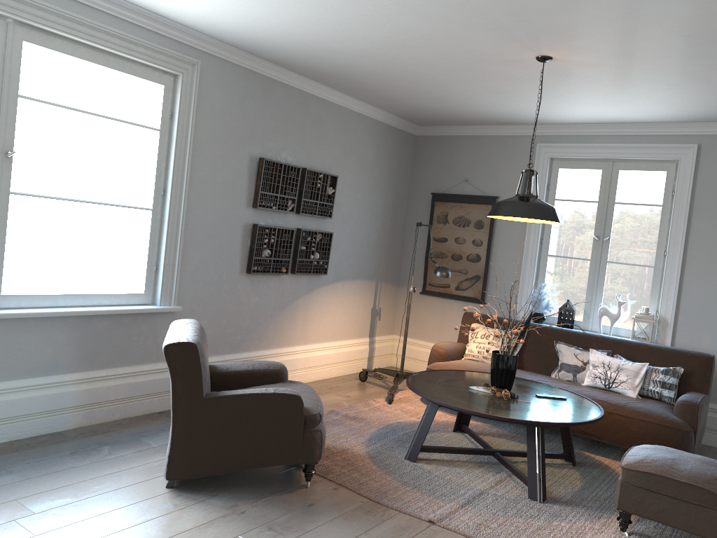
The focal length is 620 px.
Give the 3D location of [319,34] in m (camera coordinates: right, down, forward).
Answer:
(-0.26, -1.53, 4.14)

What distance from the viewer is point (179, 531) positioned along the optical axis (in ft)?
9.32

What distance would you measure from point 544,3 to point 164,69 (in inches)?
99.5

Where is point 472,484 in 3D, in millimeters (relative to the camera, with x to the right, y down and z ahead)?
(692, 1335, 3778)

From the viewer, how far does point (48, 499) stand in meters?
3.00

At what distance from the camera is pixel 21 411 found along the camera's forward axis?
3708 mm

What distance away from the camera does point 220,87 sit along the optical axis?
4697 millimetres

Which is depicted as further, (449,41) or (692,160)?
(692,160)

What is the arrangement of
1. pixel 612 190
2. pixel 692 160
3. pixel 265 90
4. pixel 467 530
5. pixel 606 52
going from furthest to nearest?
1. pixel 612 190
2. pixel 692 160
3. pixel 265 90
4. pixel 606 52
5. pixel 467 530

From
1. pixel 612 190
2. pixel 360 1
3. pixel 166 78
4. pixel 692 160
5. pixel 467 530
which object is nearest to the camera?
pixel 467 530

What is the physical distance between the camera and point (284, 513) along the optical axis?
3.14 meters

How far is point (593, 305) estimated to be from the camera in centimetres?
593

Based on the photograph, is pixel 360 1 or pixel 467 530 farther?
pixel 360 1

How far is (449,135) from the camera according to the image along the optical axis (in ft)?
22.4

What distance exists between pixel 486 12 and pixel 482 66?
1015 mm

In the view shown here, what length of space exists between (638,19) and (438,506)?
2829 millimetres

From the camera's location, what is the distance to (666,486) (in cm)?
315

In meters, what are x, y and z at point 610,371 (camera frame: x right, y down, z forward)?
(1.99, 0.84, 4.91)

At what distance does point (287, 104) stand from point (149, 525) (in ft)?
11.7

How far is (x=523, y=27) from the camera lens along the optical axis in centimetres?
360

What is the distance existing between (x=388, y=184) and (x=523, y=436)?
303 cm

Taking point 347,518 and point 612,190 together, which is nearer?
point 347,518

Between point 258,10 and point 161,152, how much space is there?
1.24m
